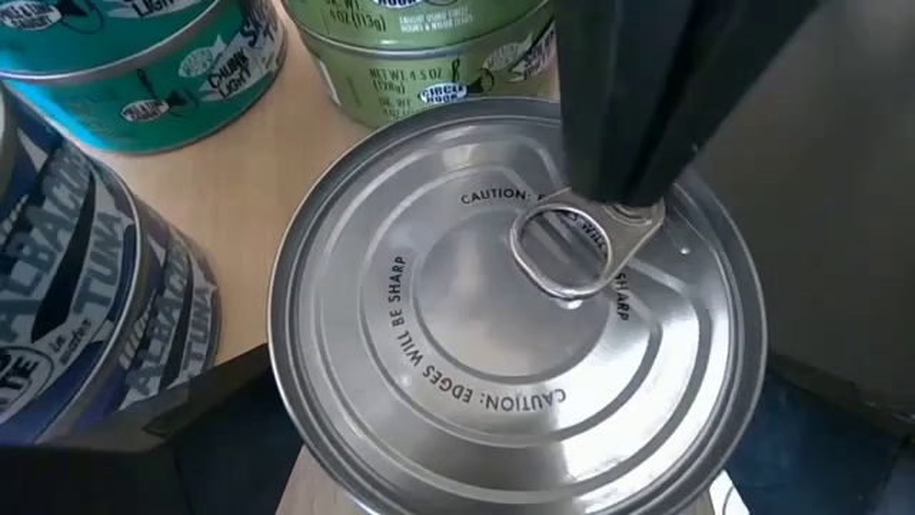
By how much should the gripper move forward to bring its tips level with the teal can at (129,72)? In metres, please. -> 0.038
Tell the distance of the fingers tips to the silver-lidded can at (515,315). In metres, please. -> 0.033
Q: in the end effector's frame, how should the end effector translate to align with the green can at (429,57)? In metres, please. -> left by 0.018, up by 0.064
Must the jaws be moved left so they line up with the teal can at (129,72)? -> yes
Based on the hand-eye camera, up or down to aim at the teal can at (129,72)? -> up
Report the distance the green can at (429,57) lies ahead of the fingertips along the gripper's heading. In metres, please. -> 0.026
